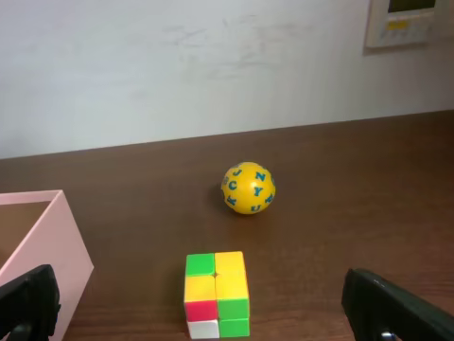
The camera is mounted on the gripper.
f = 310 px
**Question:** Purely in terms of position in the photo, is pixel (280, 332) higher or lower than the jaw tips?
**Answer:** lower

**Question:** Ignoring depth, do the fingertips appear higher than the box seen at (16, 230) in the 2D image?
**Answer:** no

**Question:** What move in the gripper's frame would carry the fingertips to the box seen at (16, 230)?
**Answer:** 18.8 cm to the left, 11.0 cm down, 17.7 cm forward

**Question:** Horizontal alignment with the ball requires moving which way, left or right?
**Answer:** right

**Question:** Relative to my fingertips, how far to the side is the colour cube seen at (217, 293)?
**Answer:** 0.9 cm to the right

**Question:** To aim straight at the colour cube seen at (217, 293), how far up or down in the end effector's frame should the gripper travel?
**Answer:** 11.2 cm down

